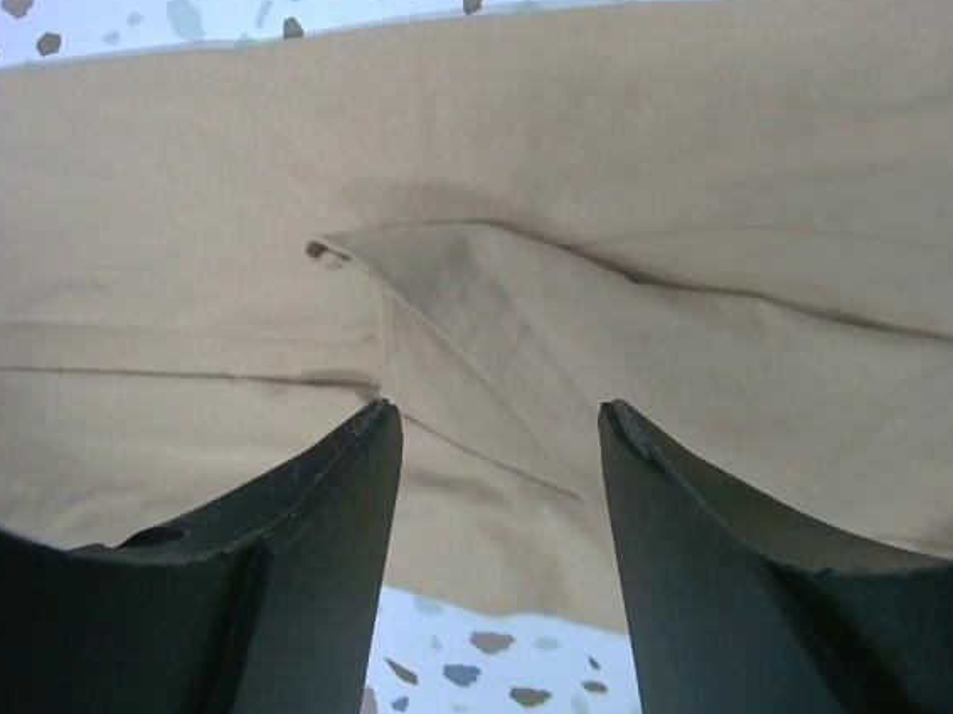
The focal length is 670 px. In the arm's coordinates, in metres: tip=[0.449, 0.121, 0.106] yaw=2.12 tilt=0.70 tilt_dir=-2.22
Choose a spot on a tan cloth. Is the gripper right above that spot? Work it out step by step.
Tan cloth: pixel (750, 206)
Where the gripper would land: (577, 327)
Offset right in the image ≈ 0.054 m
Offset up in the image ≈ 0.043 m
Image right, in the arm's axes = (cos(yaw), sin(yaw)) = (cos(2.12), sin(2.12)) = (-0.522, 0.853)
Image up, in the arm's axes = (-sin(yaw), cos(yaw)) = (-0.853, -0.522)
Move = offset right × image right + offset up × image up = 0.054 × (-0.522, 0.853) + 0.043 × (-0.853, -0.522) = (-0.065, 0.024) m
Goal = tip + move = (0.449, 0.121) + (-0.065, 0.024) = (0.384, 0.145) m
Distance to move = √((-0.065)² + 0.024²) = 0.069 m
Lined up (within 0.02 m)? 0.069 ≥ 0.02, so no
